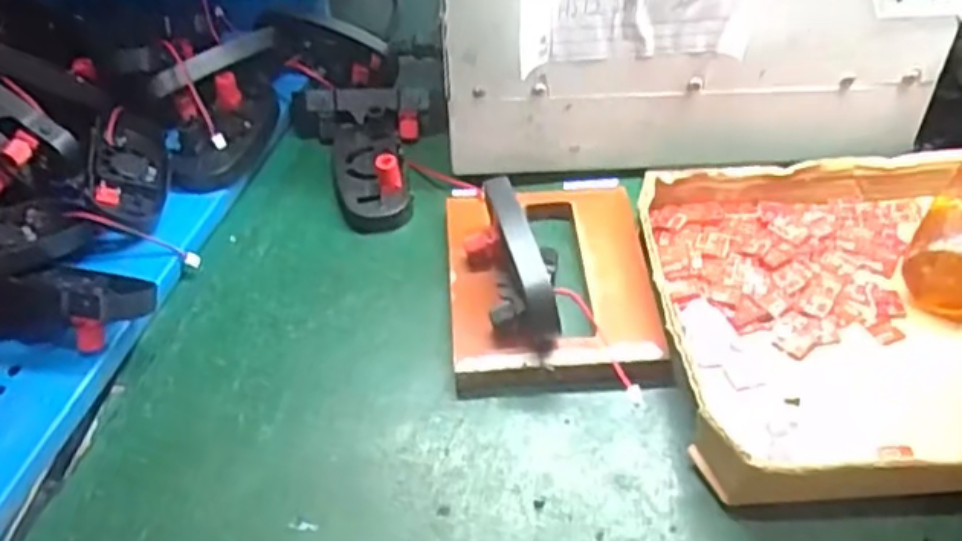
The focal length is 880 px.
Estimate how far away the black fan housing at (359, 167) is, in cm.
62.4
